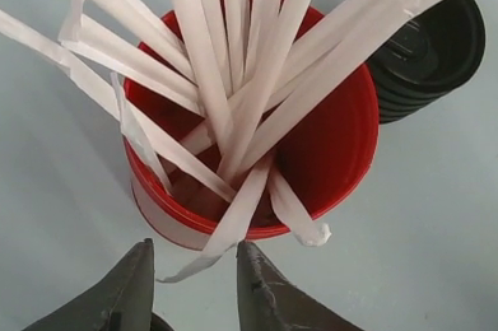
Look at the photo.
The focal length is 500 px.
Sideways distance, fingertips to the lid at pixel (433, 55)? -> right by 15.3 centimetres
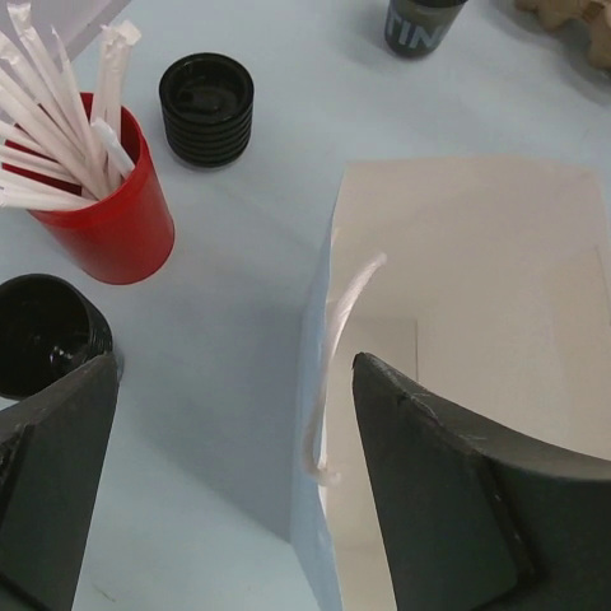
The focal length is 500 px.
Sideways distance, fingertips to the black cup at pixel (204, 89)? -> left by 3.0 centimetres
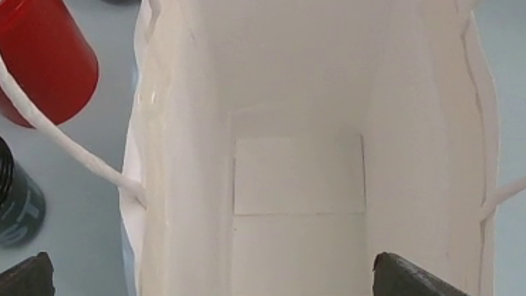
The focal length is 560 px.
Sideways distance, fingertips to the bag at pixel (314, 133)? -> right by 8.8 centimetres
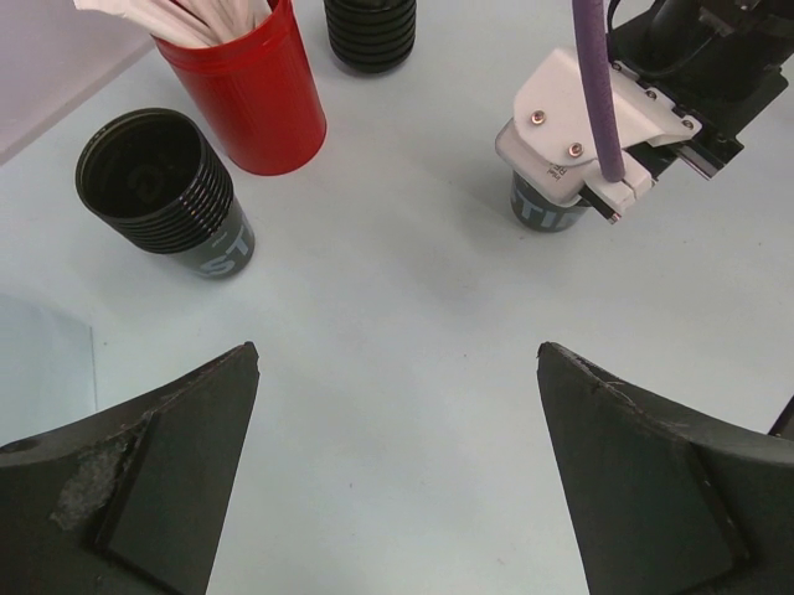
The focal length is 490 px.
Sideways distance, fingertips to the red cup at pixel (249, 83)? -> left by 11.2 centimetres
